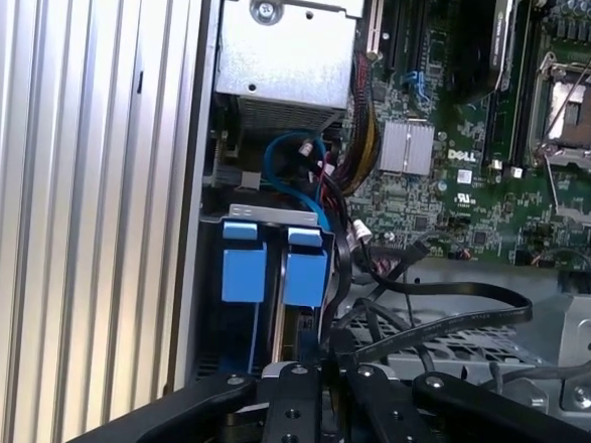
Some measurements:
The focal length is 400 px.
How far do you reckon the spot at pixel (113, 344) is from the spot at pixel (52, 91), in centimetres? Format: JSON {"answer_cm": 21.7}
Find the real distance, not the image one, between the spot at pixel (590, 70) and the spot at pixel (86, 131). Measure in centimetres. Format: JSON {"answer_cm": 44.3}
dist the spot at pixel (77, 232) to the spot at pixel (394, 287), in centimetres? Format: JSON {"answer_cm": 27.4}
Work out how far the spot at pixel (77, 232) is from the camera's viewpoint. Measure in centimetres. Format: JSON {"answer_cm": 32.8}
Which object, the spot at pixel (113, 344) or the spot at pixel (378, 375), has more distance to the camera? Format: JSON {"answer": "spot at pixel (113, 344)"}
